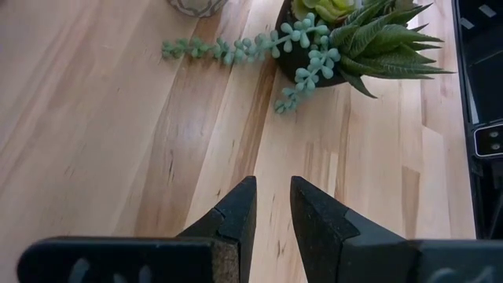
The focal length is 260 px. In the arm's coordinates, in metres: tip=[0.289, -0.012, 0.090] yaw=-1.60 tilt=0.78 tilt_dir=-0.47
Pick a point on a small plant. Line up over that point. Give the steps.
Small plant: pixel (371, 47)
Going straight down, the gripper lands at: (215, 208)
Gap right in the picture ≈ 0.089 m
Gap up in the picture ≈ 0.112 m
Picture right, in the arm's axes = (cos(yaw), sin(yaw)) = (cos(-1.60), sin(-1.60)) = (-0.029, -1.000)
Picture up, in the arm's axes = (-sin(yaw), cos(yaw)) = (1.000, -0.029)
Move = gap right · picture right + gap up · picture up = 0.089 · (-0.029, -1.000) + 0.112 · (1.000, -0.029) = (0.109, -0.092) m
Target = tip + move = (0.289, -0.012) + (0.109, -0.092) = (0.398, -0.104) m
Distance to move = √(0.109² + (-0.092)²) = 0.143 m
Lined up already (within 0.02 m)? 0.143 ≥ 0.02, so no
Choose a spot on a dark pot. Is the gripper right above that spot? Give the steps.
Dark pot: pixel (294, 60)
Going straight down, the gripper lands at: (215, 208)
Gap right in the picture ≈ 0.056 m
Gap up in the picture ≈ 0.129 m
Picture right, in the arm's axes = (cos(yaw), sin(yaw)) = (cos(-1.60), sin(-1.60)) = (-0.029, -1.000)
Picture up, in the arm's axes = (-sin(yaw), cos(yaw)) = (1.000, -0.029)
Move = gap right · picture right + gap up · picture up = 0.056 · (-0.029, -1.000) + 0.129 · (1.000, -0.029) = (0.127, -0.060) m
Target = tip + move = (0.289, -0.012) + (0.127, -0.060) = (0.416, -0.072) m
Distance to move = √(0.127² + (-0.060)²) = 0.140 m
Lined up (within 0.02 m)? 0.140 ≥ 0.02, so no
